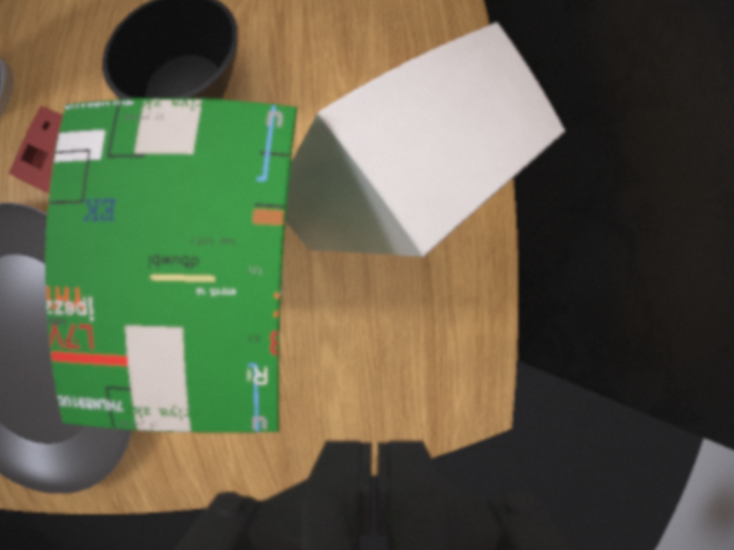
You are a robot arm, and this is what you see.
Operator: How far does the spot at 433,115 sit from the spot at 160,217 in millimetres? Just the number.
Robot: 85
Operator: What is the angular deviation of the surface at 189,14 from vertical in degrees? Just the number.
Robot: 6
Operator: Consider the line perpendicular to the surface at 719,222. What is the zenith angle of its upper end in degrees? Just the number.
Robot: 90
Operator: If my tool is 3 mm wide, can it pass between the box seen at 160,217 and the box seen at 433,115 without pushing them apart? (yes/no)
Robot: yes
